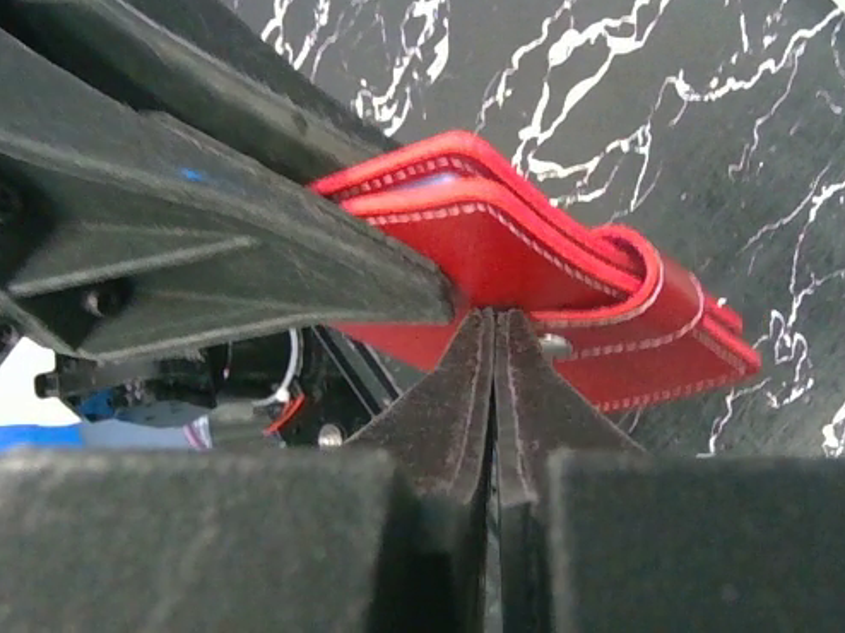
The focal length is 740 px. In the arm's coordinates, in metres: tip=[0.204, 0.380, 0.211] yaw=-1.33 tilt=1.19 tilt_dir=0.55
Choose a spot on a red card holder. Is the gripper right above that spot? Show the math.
Red card holder: pixel (606, 295)
Where the gripper would land: (494, 324)
Offset right in the image ~ 0.027 m
Offset up in the image ~ 0.004 m
Image right, in the arm's axes = (cos(yaw), sin(yaw)) = (cos(-1.33), sin(-1.33)) = (0.238, -0.971)
Image up, in the arm's axes = (-sin(yaw), cos(yaw)) = (0.971, 0.238)
Move = offset right * image right + offset up * image up = 0.027 * (0.238, -0.971) + 0.004 * (0.971, 0.238) = (0.010, -0.025) m
Goal = tip + move = (0.204, 0.380) + (0.010, -0.025) = (0.214, 0.355) m
Distance to move = sqrt(0.010**2 + (-0.025)**2) = 0.027 m
Lined up (within 0.02 m)? 0.027 >= 0.02, so no
